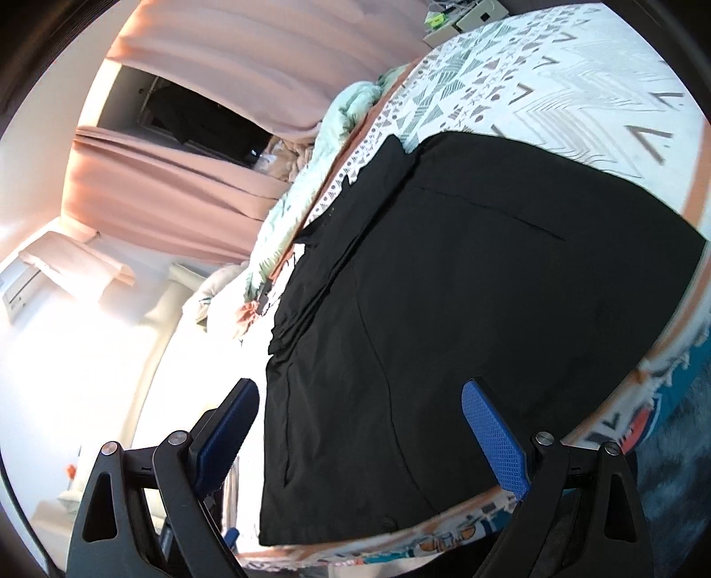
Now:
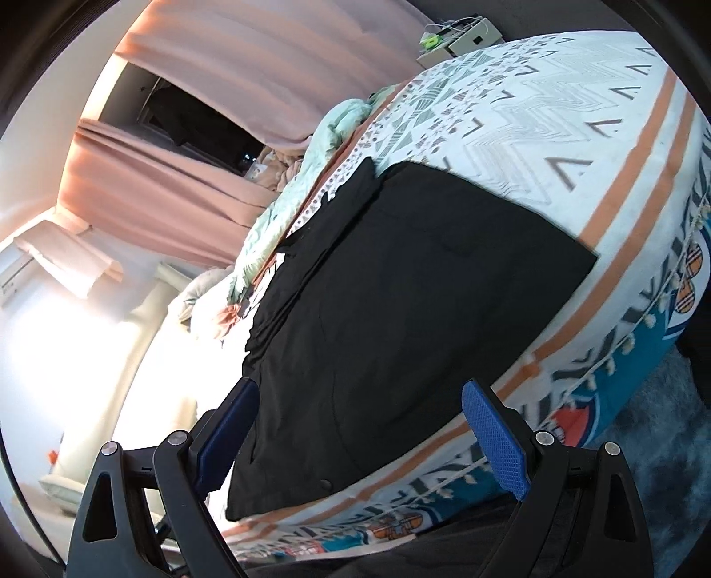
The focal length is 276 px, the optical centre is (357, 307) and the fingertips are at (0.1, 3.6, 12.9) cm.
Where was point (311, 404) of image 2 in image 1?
[360, 426]
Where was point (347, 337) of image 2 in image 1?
[400, 343]
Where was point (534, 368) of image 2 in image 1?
[642, 373]
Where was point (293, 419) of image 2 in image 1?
[336, 442]
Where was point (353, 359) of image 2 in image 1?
[413, 372]
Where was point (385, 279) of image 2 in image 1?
[445, 270]
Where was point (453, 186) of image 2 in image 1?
[516, 155]
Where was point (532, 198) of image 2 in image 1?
[621, 171]
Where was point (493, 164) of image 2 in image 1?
[561, 131]
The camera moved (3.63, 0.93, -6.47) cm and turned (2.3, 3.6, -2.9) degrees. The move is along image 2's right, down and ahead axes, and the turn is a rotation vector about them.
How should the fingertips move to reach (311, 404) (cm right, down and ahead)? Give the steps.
Same point in image 1: (360, 426)
Lens distortion: small
Corrected for the turn = (360, 426) rotated by (-2.3, -3.6, 2.9) degrees = (336, 439)
Shift in y = 439 - 404 = 35 px
Pixels from centre = 439 - 307 = 132 px
Depth = (focal length · move down - pixels from centre · move ahead) / shift = (276 · 0.93 - 132 · (-6.47)) / 35 = (256.68 - (-854.04)) / 35 = 1110.72 / 35 = 31.7 cm
Right of the camera ≈ -5.6 cm
Down from the camera ≈ 11.9 cm
Offset = (right, down, depth) - fingertips = (-5.6, 11.9, 31.7) - (0.1, 3.6, 12.9) = (-5.7, 8.3, 18.8) cm
Between the fingers? no
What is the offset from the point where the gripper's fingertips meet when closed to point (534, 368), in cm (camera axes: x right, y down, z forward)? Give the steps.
Same point in image 1: (642, 373)
Lens distortion: too large to triangulate
Depth by eye ≈ 16.1 cm
Right of the camera ≈ 12.4 cm
Down from the camera ≈ 4.3 cm
Offset = (right, down, depth) - fingertips = (12.4, 4.3, 16.1) - (0.1, 3.6, 12.9) = (12.3, 0.7, 3.2) cm
Between the fingers? no
